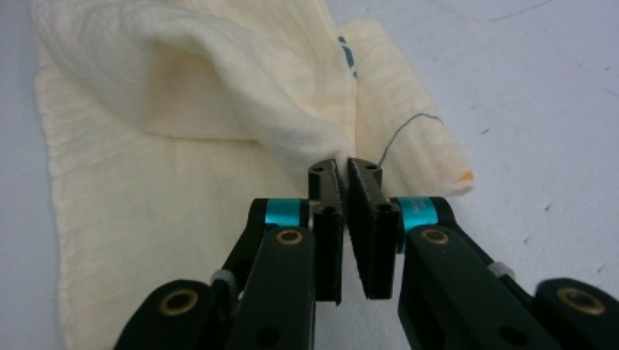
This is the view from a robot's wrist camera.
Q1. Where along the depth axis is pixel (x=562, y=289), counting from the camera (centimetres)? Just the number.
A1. 5.5

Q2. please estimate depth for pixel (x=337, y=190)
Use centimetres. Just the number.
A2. 8.8

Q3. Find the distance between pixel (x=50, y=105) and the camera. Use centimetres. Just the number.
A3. 15.2

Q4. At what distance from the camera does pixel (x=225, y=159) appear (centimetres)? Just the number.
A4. 13.7

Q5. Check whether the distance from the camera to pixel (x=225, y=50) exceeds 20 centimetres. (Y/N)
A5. N

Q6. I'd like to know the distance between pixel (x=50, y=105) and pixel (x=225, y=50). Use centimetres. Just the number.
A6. 10.4

